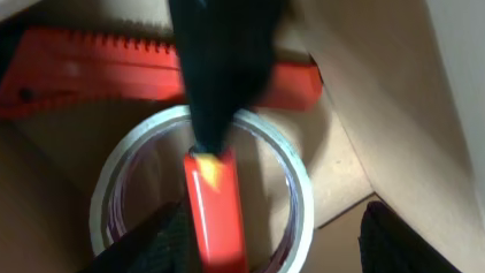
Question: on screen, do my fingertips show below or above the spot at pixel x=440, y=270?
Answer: above

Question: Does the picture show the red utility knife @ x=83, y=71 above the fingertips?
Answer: yes

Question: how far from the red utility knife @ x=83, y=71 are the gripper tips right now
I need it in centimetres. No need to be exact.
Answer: 10

